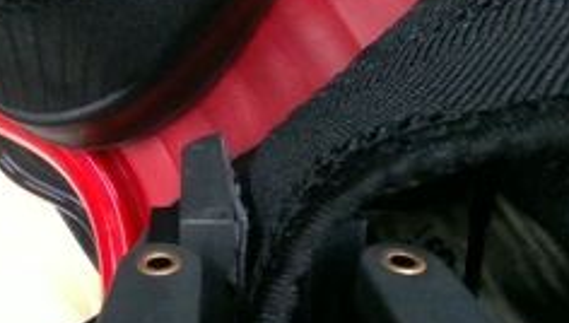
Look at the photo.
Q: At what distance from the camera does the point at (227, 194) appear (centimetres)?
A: 8.6 cm.
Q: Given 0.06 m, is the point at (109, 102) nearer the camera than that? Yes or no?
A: No.
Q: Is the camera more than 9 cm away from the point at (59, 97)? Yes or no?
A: Yes.
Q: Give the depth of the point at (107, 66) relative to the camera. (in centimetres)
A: 11.6 cm.
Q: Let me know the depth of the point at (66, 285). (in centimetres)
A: 45.0 cm.
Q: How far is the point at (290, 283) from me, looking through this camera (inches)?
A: 3.0 in.
